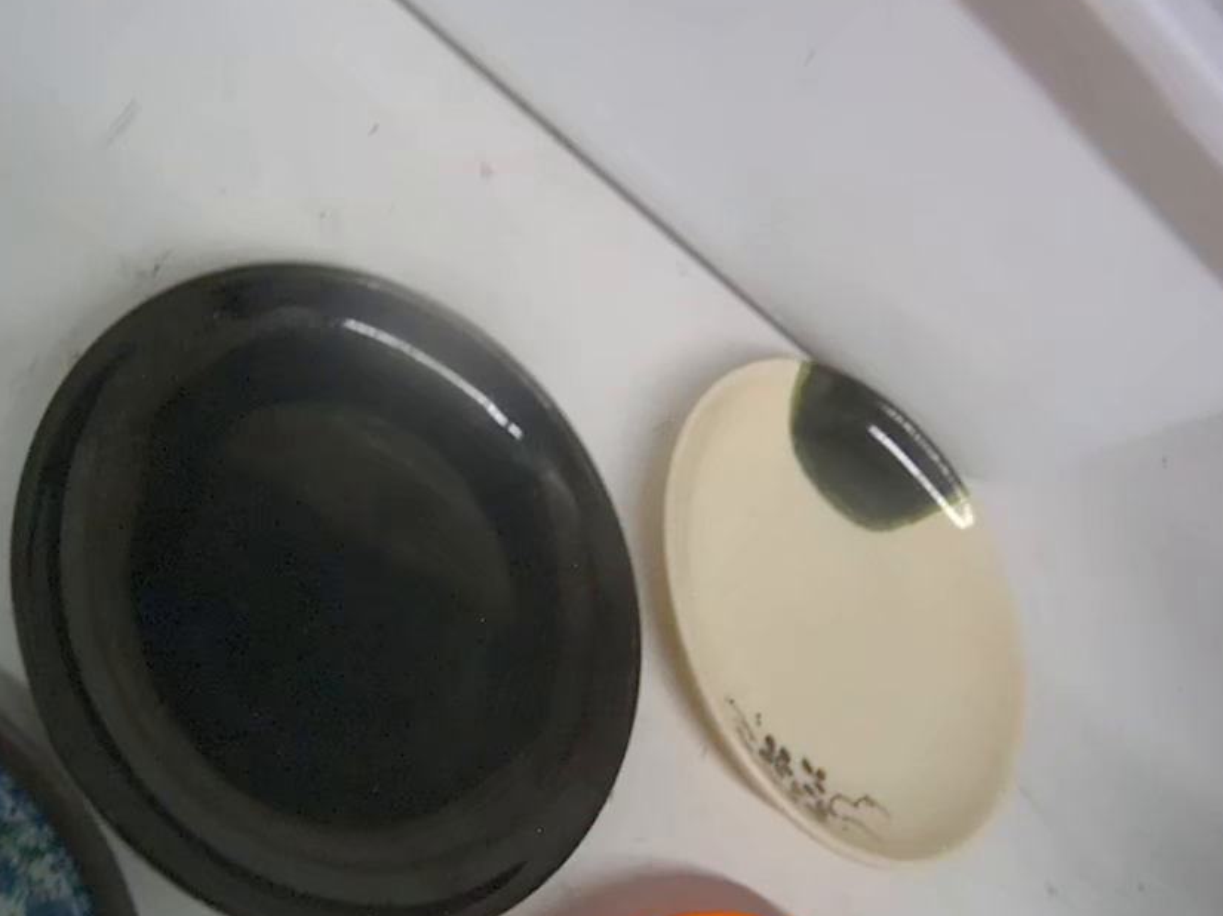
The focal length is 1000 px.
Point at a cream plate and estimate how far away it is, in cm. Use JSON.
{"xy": [836, 584], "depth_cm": 32.4}
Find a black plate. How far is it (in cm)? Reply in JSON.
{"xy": [323, 571], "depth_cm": 23.5}
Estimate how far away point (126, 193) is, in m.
0.242
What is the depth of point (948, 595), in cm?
34.2
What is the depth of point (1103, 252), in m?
0.272
